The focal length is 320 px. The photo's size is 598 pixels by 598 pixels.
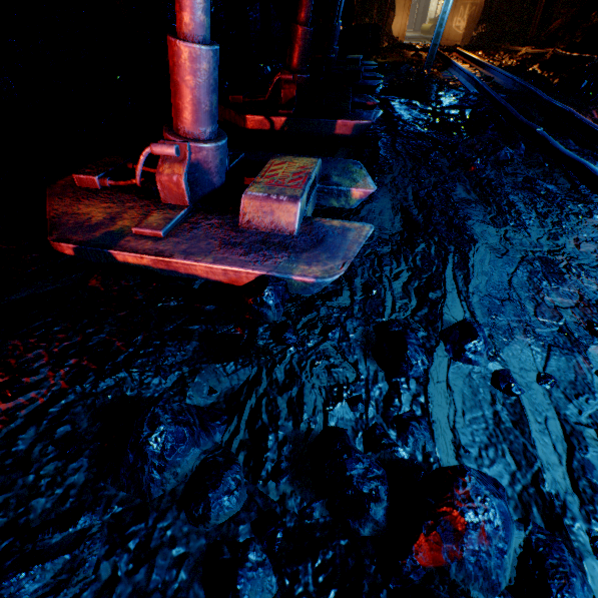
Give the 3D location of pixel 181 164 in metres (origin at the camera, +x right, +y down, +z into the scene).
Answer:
(-0.68, -0.78, 1.87)

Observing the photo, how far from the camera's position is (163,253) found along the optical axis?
1621 millimetres

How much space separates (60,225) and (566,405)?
258 cm

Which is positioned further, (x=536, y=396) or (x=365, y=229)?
(x=365, y=229)

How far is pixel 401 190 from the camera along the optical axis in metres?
2.70

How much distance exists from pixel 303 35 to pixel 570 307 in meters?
4.07

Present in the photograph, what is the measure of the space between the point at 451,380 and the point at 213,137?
1.87 meters

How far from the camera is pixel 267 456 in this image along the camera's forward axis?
102 cm

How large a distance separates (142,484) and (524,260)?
7.32 feet

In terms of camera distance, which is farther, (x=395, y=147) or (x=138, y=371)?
(x=395, y=147)

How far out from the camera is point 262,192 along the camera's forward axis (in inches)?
72.2

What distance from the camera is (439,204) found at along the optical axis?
2.47m

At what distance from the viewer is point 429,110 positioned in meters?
5.21

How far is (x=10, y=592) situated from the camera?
66cm

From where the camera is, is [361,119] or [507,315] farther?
[361,119]

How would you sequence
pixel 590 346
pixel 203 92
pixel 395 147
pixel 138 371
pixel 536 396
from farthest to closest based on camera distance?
pixel 395 147
pixel 203 92
pixel 590 346
pixel 536 396
pixel 138 371

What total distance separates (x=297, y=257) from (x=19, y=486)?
1279mm

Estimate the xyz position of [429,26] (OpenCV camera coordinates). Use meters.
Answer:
(12.25, -25.63, 30.40)

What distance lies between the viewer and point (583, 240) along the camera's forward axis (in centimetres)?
217

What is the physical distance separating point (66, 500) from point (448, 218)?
8.03 ft

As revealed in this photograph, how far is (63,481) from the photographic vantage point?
0.85m

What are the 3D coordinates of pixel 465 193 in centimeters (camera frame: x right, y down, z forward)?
(138, -87, 267)

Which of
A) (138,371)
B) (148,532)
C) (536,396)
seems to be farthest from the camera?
(536,396)
